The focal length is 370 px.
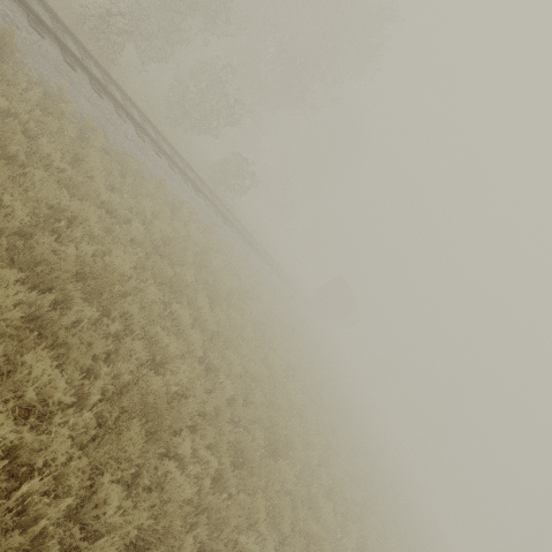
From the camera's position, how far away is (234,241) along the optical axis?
18.9 m

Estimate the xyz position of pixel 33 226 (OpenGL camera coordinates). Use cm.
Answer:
(-380, 81, -589)

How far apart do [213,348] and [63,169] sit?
4.97 metres

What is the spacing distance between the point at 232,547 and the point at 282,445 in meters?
3.49

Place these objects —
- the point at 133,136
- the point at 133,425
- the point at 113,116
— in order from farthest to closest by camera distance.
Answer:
the point at 133,136, the point at 113,116, the point at 133,425

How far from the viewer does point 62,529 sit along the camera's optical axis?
3.90 m

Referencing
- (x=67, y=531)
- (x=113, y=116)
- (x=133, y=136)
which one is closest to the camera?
(x=67, y=531)

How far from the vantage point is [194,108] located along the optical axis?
59.9 ft

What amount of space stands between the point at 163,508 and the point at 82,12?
15851 mm

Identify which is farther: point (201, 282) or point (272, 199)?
point (272, 199)

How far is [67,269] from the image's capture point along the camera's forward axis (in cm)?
515

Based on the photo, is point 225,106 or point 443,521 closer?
point 225,106

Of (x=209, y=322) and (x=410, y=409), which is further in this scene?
(x=410, y=409)

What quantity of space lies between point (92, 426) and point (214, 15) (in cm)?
1863

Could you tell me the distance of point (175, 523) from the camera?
4.62 m

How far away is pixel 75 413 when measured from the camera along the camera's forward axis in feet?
15.7

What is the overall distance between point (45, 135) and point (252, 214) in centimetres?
3292

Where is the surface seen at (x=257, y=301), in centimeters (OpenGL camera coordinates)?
(-85, -111, -1789)
